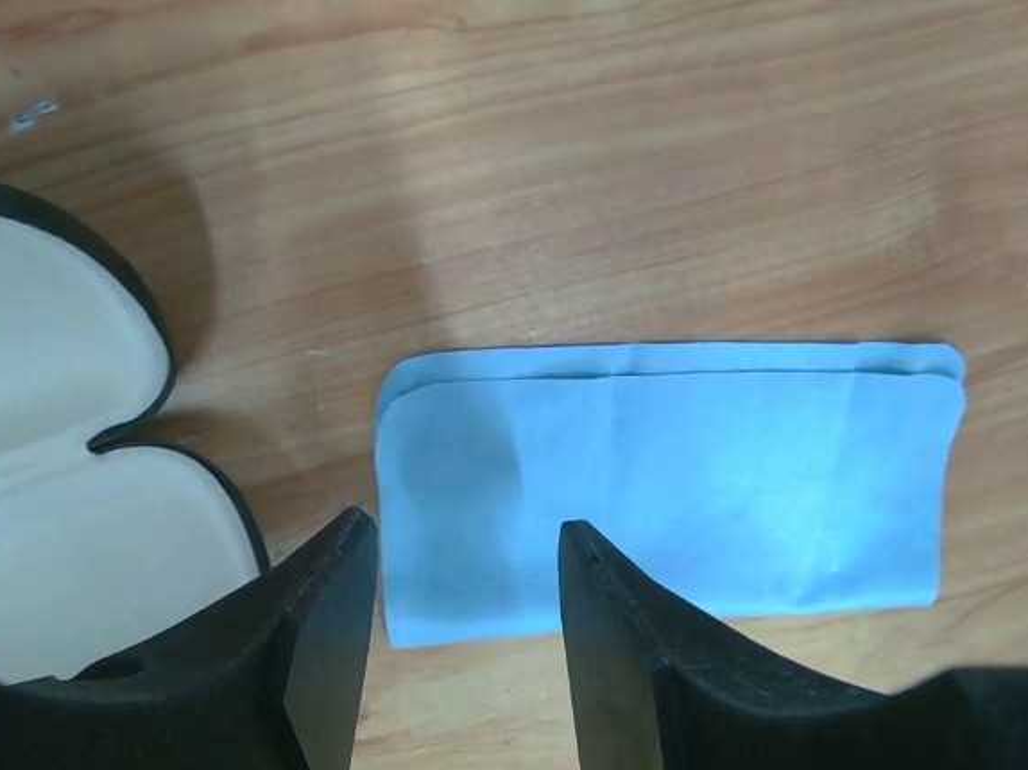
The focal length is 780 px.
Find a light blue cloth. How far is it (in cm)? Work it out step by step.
Position in the image: (745, 455)
Endpoints: (380, 502), (943, 467)
Span in the image = sqrt((943 - 380)^2 + (502 - 467)^2) = 564 px
Real span ≈ 13.9 cm
Distance from the camera = focal length * real span / span in the image = 780 * 13.9 / 564 = 19.2 cm
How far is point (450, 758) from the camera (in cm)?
19.7
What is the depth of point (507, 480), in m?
0.17
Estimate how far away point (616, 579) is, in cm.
10.8
